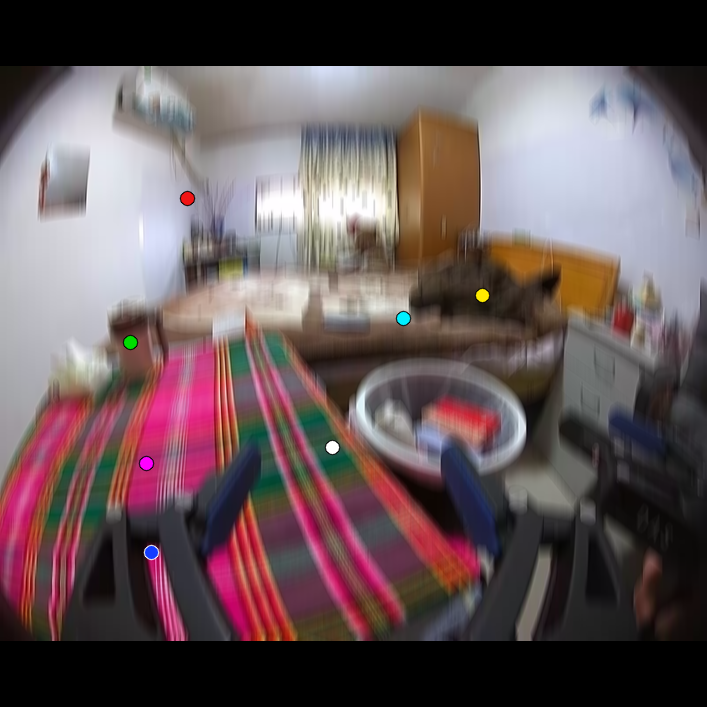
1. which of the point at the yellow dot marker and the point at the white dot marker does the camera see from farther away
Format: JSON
{"value": "point at the yellow dot marker"}
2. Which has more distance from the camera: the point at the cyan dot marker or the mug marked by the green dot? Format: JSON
{"value": "point at the cyan dot marker"}
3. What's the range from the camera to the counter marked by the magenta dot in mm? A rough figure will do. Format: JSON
{"value_mm": 237}
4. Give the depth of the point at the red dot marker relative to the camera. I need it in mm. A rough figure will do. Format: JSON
{"value_mm": 1944}
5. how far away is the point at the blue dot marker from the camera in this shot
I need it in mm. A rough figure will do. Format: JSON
{"value_mm": 147}
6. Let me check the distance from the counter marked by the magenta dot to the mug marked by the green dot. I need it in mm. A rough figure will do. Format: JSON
{"value_mm": 260}
